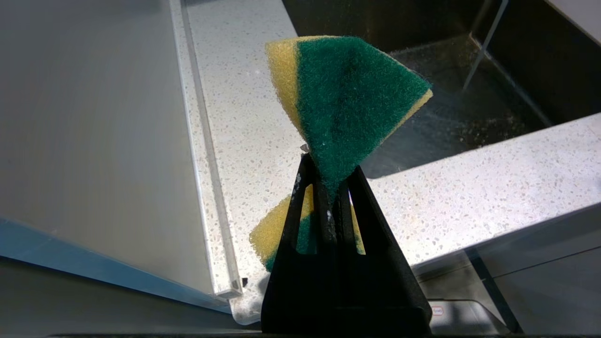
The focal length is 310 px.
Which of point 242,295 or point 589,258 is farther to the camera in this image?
point 589,258

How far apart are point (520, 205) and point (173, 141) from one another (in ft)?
1.148

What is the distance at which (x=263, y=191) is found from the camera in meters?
0.336

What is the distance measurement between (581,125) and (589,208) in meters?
0.112

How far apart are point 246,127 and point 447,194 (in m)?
0.242

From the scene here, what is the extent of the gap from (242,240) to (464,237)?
0.223m

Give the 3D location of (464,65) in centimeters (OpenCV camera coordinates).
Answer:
(38.4, -24.8, 70.3)

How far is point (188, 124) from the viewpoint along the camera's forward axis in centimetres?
32.6

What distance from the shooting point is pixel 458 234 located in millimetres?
304

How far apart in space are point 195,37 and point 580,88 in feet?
2.056

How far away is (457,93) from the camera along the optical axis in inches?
26.42

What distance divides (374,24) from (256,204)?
0.511 meters

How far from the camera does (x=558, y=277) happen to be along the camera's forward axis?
68.7 centimetres

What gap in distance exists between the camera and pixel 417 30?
0.686 meters

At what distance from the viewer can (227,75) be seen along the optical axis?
0.416 metres

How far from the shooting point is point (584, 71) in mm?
480

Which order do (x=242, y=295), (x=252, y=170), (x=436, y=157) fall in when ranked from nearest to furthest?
(x=242, y=295)
(x=252, y=170)
(x=436, y=157)

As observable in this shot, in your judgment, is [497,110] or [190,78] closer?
[190,78]

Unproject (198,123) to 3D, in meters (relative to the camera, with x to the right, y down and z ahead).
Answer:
(-0.109, -0.052, 0.328)

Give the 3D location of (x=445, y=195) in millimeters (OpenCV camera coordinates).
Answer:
(156, 25, 323)

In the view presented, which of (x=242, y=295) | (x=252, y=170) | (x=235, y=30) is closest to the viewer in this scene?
(x=242, y=295)

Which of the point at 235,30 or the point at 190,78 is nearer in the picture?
the point at 190,78

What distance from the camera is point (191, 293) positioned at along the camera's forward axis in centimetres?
20.7
